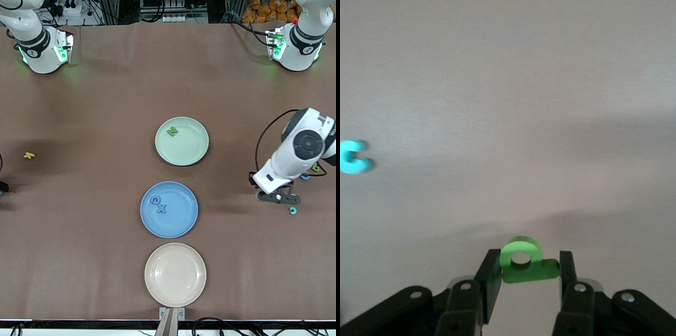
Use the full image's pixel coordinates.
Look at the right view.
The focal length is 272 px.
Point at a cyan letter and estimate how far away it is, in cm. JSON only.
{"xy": [349, 156], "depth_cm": 20.0}
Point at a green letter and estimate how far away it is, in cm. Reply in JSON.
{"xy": [530, 271], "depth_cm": 14.9}
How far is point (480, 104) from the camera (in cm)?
20.2
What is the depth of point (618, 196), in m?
0.214
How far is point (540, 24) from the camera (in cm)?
19.4
